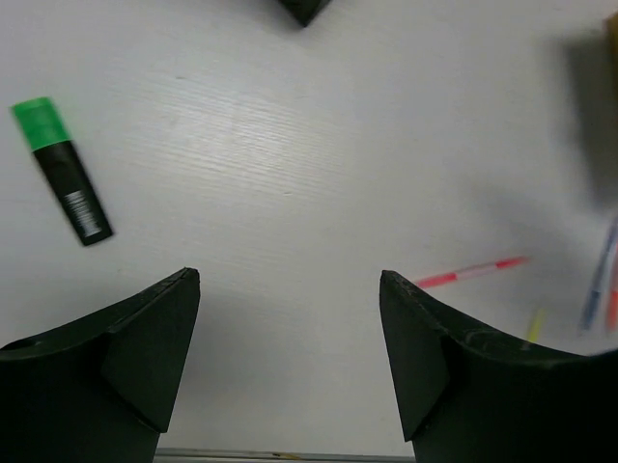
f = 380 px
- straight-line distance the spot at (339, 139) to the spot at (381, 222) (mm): 85
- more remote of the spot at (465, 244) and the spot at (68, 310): spot at (465, 244)
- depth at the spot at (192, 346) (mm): 308
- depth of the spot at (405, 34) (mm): 345
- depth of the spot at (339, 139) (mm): 333
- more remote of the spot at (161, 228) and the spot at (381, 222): spot at (381, 222)
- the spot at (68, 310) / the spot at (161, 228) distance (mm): 91
